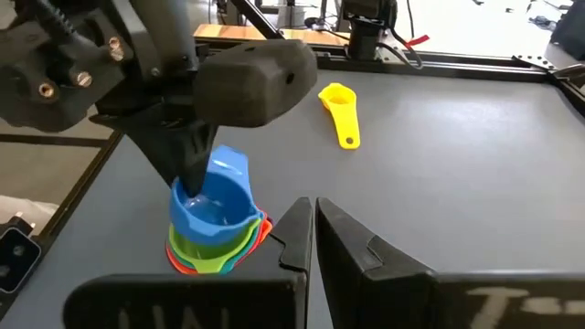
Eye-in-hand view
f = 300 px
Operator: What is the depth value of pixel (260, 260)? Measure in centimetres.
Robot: approximately 6.3 centimeters
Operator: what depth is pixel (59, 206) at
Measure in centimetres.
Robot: approximately 32.1 centimeters
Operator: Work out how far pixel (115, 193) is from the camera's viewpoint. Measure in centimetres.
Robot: approximately 33.9 centimeters
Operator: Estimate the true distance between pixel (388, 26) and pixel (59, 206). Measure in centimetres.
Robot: approximately 55.0 centimeters
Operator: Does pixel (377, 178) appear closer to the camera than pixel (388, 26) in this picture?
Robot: yes
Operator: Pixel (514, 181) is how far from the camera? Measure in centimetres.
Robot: approximately 38.2 centimeters
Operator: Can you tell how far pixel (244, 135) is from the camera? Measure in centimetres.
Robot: approximately 42.4 centimeters
